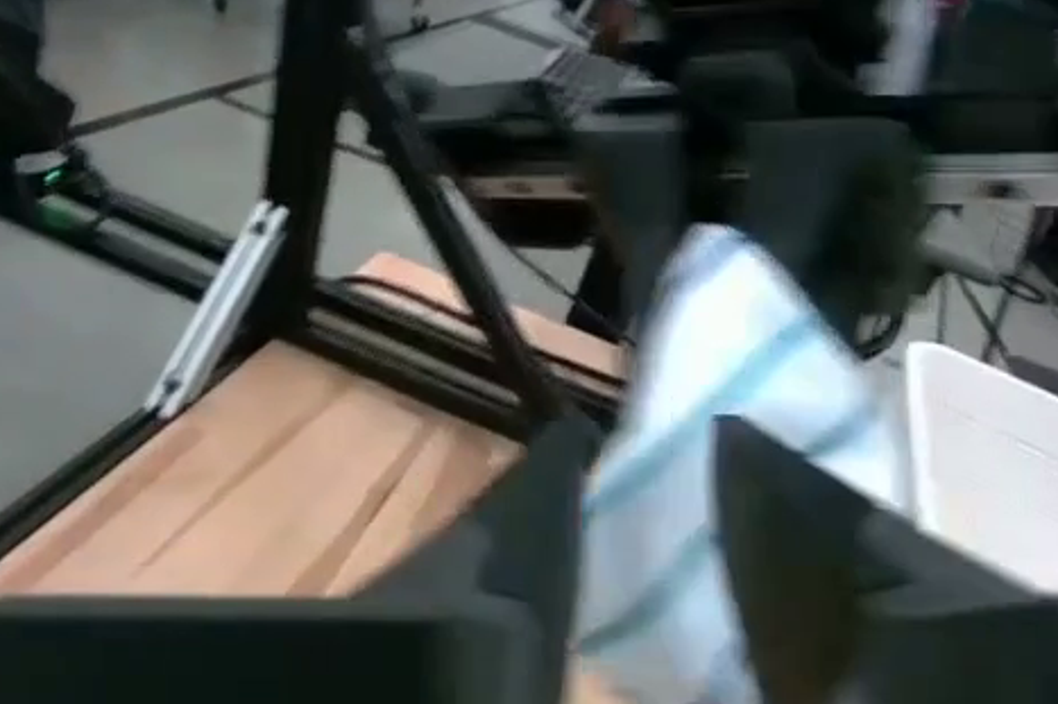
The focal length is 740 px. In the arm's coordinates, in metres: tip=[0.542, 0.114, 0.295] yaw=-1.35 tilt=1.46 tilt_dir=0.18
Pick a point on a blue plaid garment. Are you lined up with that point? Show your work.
Blue plaid garment: pixel (741, 354)
Going straight down, the gripper lands at: (600, 546)
Offset right in the picture ~ 0.016 m
Offset up in the picture ~ 0.022 m
Picture right, in the arm's axes = (cos(yaw), sin(yaw)) = (cos(-1.35), sin(-1.35)) = (0.219, -0.976)
Picture up, in the arm's axes = (-sin(yaw), cos(yaw)) = (0.976, 0.219)
Move = offset right * picture right + offset up * picture up = 0.016 * (0.219, -0.976) + 0.022 * (0.976, 0.219) = (0.025, -0.011) m
New position = tip + move = (0.542, 0.114) + (0.025, -0.011) = (0.567, 0.103) m
Length of the move = sqrt(0.025**2 + (-0.011)**2) = 0.027 m
Lined up (within 0.02 m)? 0.027 >= 0.02, so no
